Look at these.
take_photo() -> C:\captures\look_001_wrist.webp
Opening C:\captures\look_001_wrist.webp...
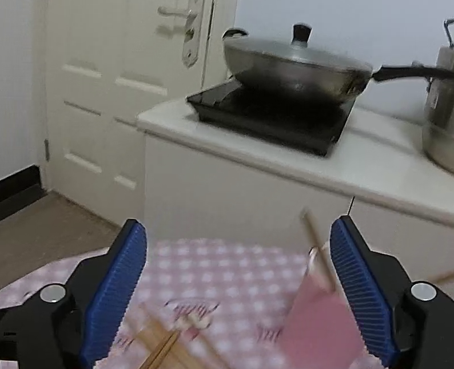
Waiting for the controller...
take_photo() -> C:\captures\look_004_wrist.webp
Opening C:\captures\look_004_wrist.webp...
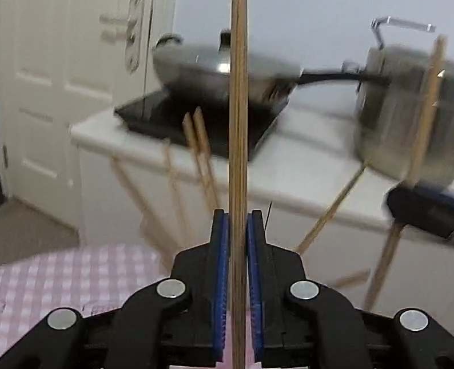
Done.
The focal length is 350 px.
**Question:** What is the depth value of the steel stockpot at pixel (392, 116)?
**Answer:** ~584 mm

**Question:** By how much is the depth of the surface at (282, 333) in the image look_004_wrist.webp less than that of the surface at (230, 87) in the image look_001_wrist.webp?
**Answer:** 676 mm

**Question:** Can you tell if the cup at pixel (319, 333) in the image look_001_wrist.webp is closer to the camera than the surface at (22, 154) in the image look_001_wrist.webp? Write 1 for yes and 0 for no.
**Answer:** 1

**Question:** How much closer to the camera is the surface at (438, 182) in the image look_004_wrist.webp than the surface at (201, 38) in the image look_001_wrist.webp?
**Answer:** 428 mm

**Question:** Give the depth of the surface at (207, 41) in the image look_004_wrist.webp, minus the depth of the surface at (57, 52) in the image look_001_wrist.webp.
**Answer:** -358 mm

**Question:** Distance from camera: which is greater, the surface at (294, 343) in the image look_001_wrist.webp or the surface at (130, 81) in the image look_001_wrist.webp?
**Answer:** The surface at (130, 81) in the image look_001_wrist.webp

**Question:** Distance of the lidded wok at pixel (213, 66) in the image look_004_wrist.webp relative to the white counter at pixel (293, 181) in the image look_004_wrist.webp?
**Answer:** ~255 mm

